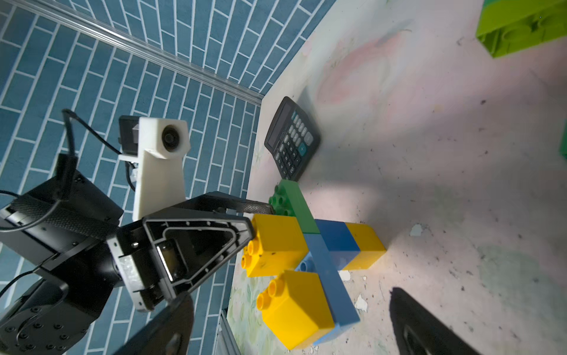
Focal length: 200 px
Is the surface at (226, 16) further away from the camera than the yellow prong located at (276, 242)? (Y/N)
Y
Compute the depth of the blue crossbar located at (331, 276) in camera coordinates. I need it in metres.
0.141 metres
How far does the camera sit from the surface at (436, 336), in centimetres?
6.6 centimetres
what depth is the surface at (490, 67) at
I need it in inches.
6.2 inches
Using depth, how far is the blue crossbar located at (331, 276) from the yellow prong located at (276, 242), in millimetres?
45 millimetres
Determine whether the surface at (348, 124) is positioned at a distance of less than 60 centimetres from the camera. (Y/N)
Y
